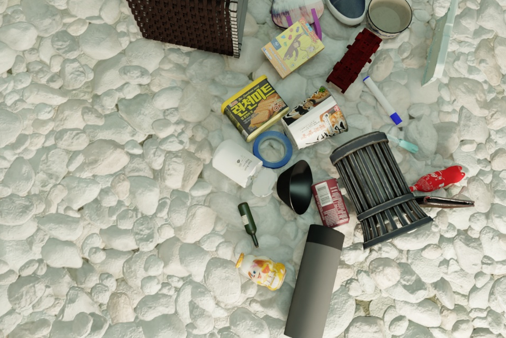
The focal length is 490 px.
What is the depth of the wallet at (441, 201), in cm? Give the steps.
Endpoints: (416, 200), (474, 204)
True span ≈ 13.5 cm
Span in the image = √((474 − 416)² + (204 − 200)²) = 58 px
Depth = focal length × true span ÷ span in the image = 490 × 13.5 ÷ 58 = 114.1 cm
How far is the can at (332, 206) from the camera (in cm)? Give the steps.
Endpoints: (323, 181), (338, 226)
True span ≈ 11.0 cm
Span in the image = √((338 − 323)² + (226 − 181)²) = 47 px
Depth = focal length × true span ÷ span in the image = 490 × 11.0 ÷ 47 = 114.7 cm
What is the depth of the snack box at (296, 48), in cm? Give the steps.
Endpoints: (270, 63), (314, 31)
True span ≈ 13.2 cm
Span in the image = √((314 − 270)² + (63 − 31)²) = 54 px
Depth = focal length × true span ÷ span in the image = 490 × 13.2 ÷ 54 = 119.8 cm
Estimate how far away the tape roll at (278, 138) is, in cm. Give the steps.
Endpoints: (252, 149), (292, 149)
True span ≈ 9.6 cm
Span in the image = 292 − 252 = 40 px
Depth = focal length × true span ÷ span in the image = 490 × 9.6 ÷ 40 = 117.6 cm
